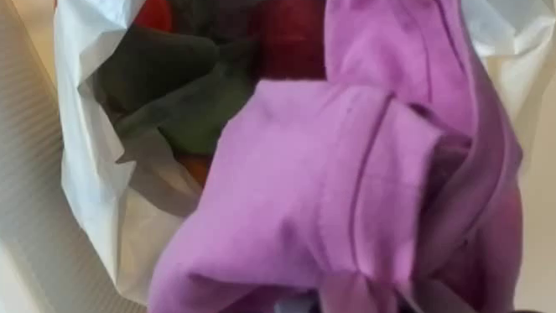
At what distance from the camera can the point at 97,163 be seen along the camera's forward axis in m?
0.352

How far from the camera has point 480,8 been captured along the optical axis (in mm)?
365

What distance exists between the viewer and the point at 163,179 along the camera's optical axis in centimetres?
42.9

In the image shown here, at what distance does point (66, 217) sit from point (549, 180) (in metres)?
0.386

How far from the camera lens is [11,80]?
1.409ft

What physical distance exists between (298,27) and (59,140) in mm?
200

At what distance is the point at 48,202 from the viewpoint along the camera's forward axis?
0.412m

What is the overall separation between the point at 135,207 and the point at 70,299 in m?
0.079

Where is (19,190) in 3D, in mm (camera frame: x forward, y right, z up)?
(382, -165, -21)

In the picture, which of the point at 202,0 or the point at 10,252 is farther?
the point at 202,0

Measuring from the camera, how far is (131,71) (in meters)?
0.385

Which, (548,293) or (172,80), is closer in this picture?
(172,80)

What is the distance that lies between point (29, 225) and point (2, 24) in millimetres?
164

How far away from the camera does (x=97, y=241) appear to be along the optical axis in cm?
37.0

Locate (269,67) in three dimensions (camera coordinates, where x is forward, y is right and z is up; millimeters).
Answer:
(470, -7, 66)

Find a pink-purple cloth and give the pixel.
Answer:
(318, 169)

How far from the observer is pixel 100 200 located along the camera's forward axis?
35.9 centimetres

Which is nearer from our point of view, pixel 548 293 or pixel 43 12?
pixel 43 12
